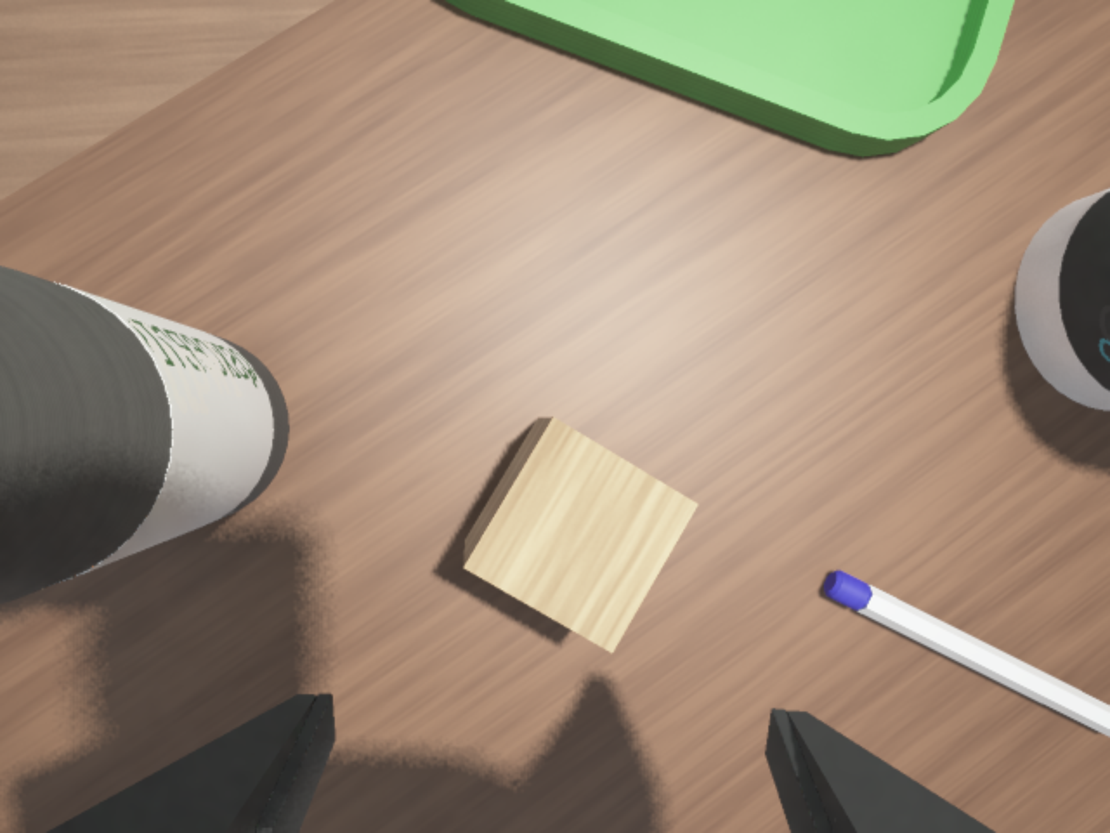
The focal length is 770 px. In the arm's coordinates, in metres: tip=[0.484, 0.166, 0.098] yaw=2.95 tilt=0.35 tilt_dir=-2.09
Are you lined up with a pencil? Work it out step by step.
Pencil: at (968, 651)
Going straight down, the gripper lands at: (519, 603)
Gap right in the picture ≈ 0.110 m
Gap up in the picture ≈ -0.010 m
Picture right, in the arm's axes = (cos(yaw), sin(yaw)) = (cos(2.95), sin(2.95)) = (-0.982, 0.190)
Picture up, in the arm's axes = (-sin(yaw), cos(yaw)) = (-0.190, -0.982)
Move = gap right × picture right + gap up × picture up = 0.110 × (-0.982, 0.190) + (-0.010) × (-0.190, -0.982) = (-0.106, 0.031) m
Target = tip + move = (0.484, 0.166) + (-0.106, 0.031) = (0.378, 0.197) m
Length of the move = √((-0.106)² + 0.031²) = 0.110 m
Lined up (within 0.02 m)? 0.110 ≥ 0.02, so no
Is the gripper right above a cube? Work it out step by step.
Cube: at (576, 531)
Going straight down, the gripper lands at: (519, 603)
Gap right in the picture ≈ 0.008 m
Gap up in the picture ≈ 0.022 m
Picture right, in the arm's axes = (cos(yaw), sin(yaw)) = (cos(2.95), sin(2.95)) = (-0.982, 0.190)
Picture up, in the arm's axes = (-sin(yaw), cos(yaw)) = (-0.190, -0.982)
Move = gap right × picture right + gap up × picture up = 0.008 × (-0.982, 0.190) + 0.022 × (-0.190, -0.982) = (-0.012, -0.020) m
Target = tip + move = (0.484, 0.166) + (-0.012, -0.020) = (0.472, 0.146) m
Length of the move = √((-0.012)² + (-0.020)²) = 0.023 m
Lined up (within 0.02 m)? 0.023 ≥ 0.02, so no
